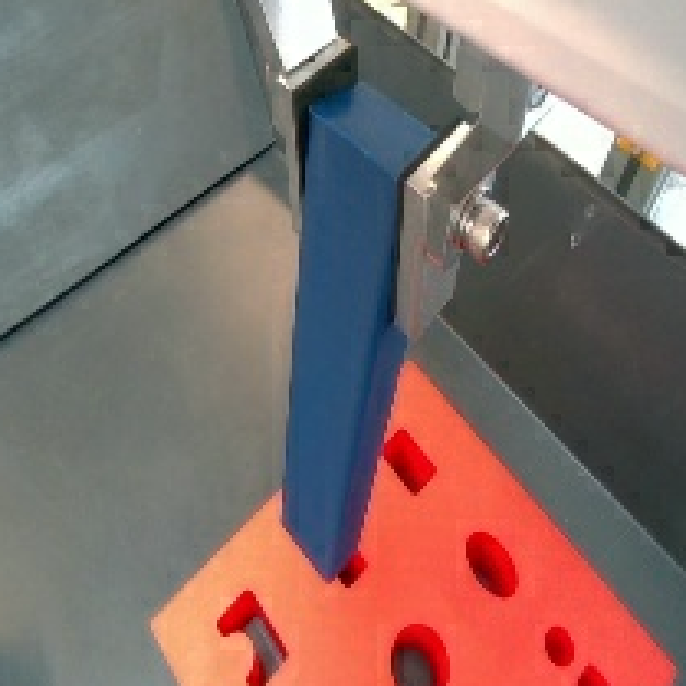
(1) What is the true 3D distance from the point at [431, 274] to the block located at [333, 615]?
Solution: 231 millimetres
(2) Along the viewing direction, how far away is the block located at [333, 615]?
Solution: 310 millimetres
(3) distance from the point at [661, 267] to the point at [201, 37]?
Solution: 454 millimetres
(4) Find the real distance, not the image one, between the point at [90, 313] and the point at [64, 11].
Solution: 211 millimetres
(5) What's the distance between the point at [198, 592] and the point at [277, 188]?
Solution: 336 millimetres
